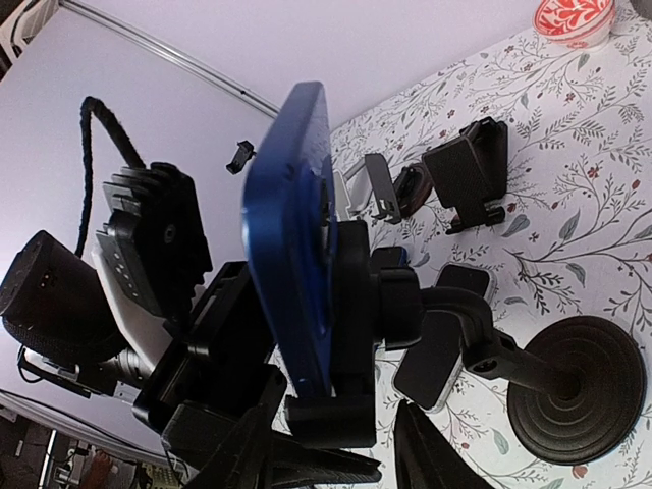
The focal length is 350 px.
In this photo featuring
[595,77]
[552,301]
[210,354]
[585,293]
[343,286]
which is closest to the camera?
[343,286]

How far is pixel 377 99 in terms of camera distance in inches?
29.92

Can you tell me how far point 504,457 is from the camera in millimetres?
215

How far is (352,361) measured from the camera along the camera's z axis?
91 millimetres

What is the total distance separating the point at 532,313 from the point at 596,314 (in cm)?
6.1

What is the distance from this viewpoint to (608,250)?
217 millimetres

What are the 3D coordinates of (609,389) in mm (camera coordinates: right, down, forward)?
(193, 100, 168)

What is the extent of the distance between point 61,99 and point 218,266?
24.98 inches

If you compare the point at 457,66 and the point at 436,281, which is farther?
the point at 457,66

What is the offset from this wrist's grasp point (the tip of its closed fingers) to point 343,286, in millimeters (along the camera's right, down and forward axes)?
(4, -38, 16)

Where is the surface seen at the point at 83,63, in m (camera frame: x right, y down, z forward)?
(-0.664, -0.486, 0.693)

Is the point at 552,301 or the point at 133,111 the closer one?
the point at 552,301

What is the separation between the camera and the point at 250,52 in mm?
751

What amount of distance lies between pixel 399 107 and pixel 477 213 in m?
0.393

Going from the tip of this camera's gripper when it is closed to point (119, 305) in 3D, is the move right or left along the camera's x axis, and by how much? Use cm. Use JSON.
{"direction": "left", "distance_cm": 8.5}

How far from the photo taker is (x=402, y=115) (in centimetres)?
63.0

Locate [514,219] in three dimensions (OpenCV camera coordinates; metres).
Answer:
(0.190, -0.024, 0.319)

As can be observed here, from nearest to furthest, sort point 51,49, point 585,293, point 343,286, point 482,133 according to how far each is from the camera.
1. point 343,286
2. point 585,293
3. point 482,133
4. point 51,49

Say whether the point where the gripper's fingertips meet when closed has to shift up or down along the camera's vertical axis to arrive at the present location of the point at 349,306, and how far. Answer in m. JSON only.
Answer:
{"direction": "up", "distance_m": 0.033}

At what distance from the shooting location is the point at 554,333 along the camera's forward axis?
0.740 feet

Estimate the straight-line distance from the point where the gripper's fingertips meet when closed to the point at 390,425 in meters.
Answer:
0.286

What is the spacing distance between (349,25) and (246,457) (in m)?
0.693

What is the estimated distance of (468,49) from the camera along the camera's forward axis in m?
0.519

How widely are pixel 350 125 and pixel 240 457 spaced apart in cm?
86.2

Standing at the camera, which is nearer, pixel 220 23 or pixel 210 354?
pixel 210 354

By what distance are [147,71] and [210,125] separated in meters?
0.248

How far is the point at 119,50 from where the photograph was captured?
74.5 cm
